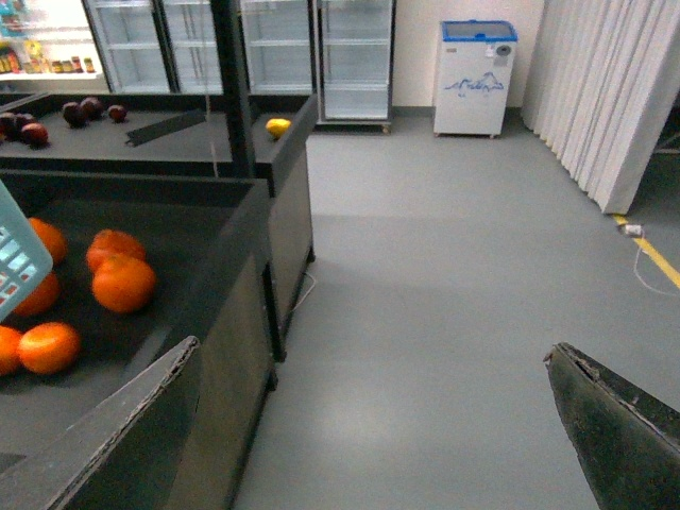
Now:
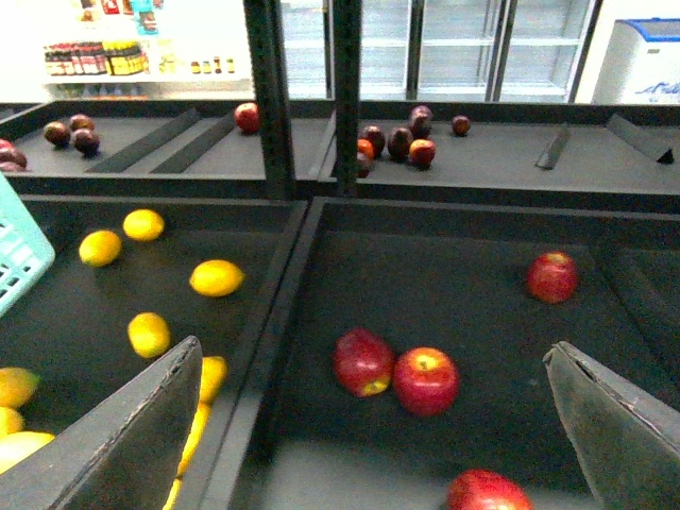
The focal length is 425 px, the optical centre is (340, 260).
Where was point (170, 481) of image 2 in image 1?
on the gripper
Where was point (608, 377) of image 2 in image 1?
on the gripper
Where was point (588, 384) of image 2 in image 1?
on the gripper
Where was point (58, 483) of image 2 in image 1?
on the gripper
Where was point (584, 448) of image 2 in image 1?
on the gripper
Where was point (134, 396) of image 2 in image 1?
on the gripper
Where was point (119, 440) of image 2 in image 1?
on the gripper
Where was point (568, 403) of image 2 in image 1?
on the gripper
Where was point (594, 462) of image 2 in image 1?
on the gripper
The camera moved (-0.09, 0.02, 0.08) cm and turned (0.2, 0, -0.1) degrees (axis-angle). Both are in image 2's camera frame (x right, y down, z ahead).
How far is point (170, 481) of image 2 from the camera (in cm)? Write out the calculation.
In image 1: it moves with the camera, so can't triangulate
Estimated depth ~ 8.6 cm
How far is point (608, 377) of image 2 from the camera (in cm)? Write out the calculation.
In image 1: it moves with the camera, so can't triangulate
Estimated depth ~ 8.3 cm
